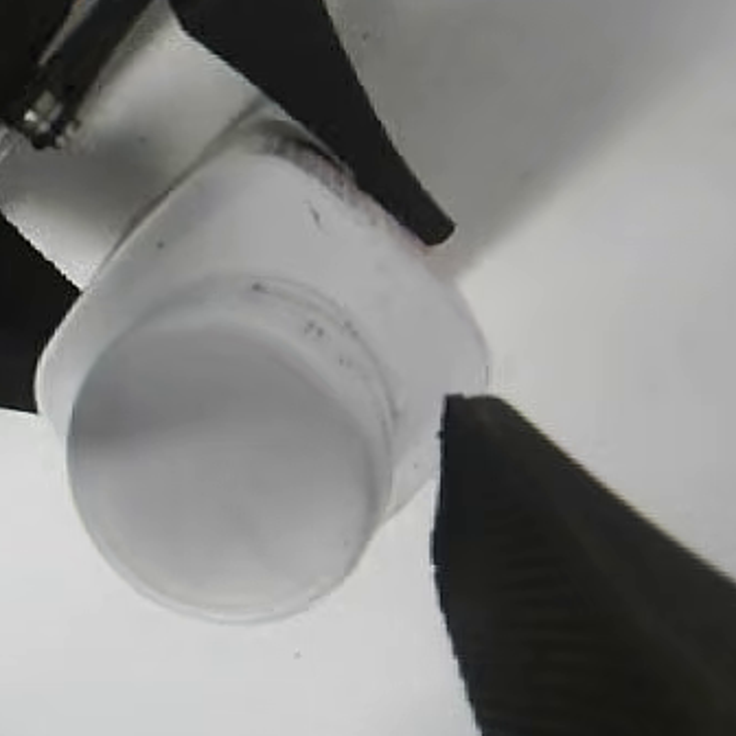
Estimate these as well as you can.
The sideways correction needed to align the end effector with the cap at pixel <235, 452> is 0.4 cm right.
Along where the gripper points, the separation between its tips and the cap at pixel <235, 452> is 0.5 cm.
